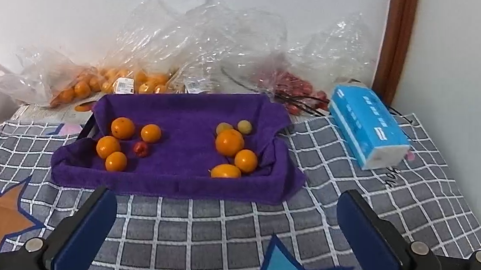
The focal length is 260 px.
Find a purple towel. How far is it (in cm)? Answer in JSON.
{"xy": [280, 180], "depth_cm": 33.0}
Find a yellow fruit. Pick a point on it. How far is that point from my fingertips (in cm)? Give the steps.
Where the fingertips would meet: at (229, 187), depth ≈ 12.9 cm
Yellow fruit: at (223, 170), depth ≈ 35.1 cm
Forward = object depth - fingertip depth = 35.1 - 12.9 = 22.2 cm
Right of the fingertips ≈ -0.6 cm
Down from the fingertips ≈ 3.8 cm
Distance = √(forward² + right² + down²) = √(22.2² + (-0.6)² + 3.8²) = 22.5 cm
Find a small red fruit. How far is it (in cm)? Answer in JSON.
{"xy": [140, 149], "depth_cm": 39.7}
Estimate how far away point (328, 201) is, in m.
0.329
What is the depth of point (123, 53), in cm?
53.0
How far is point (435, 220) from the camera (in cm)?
27.2
